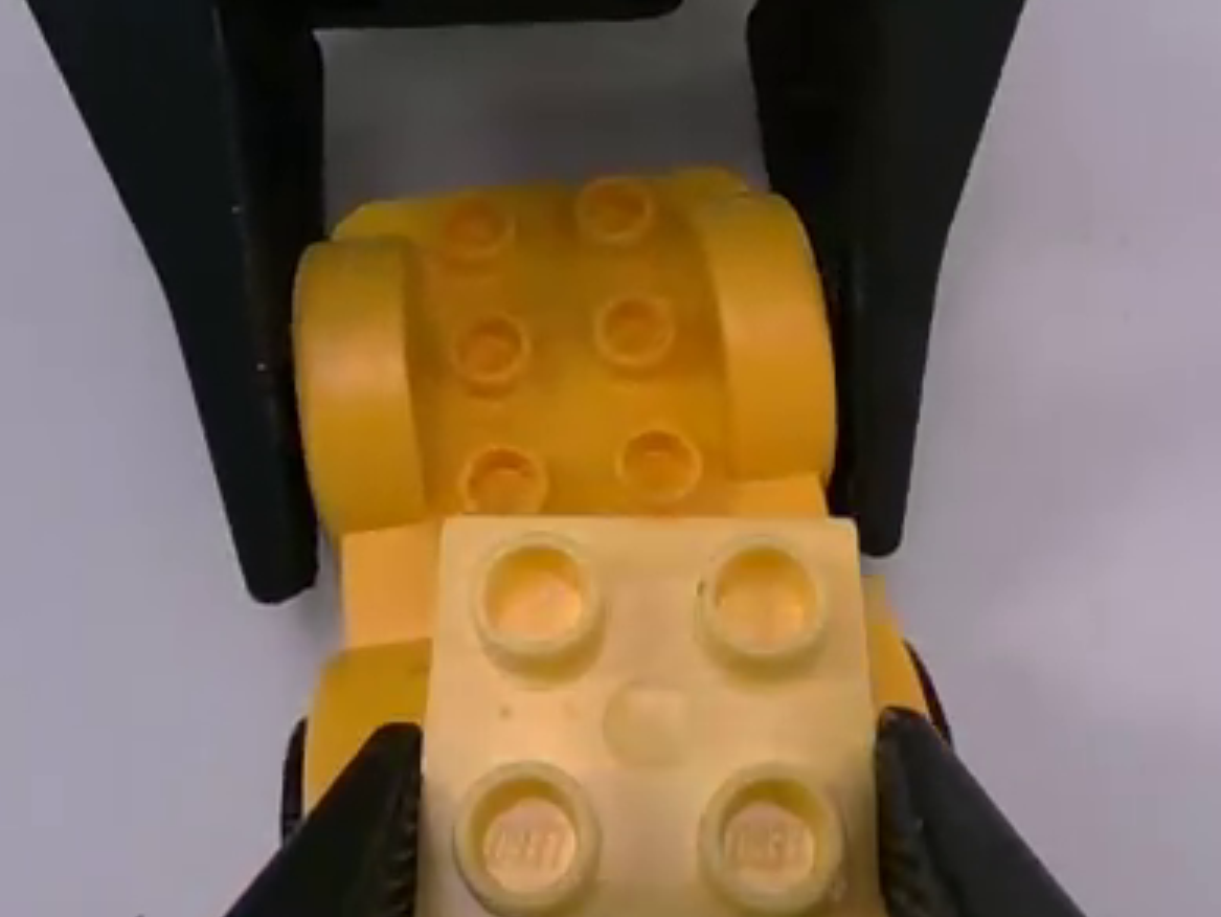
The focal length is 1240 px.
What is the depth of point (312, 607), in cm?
14.5
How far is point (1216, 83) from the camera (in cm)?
18.7
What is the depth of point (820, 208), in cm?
14.0
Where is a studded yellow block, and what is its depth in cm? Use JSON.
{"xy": [651, 833], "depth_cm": 8.5}
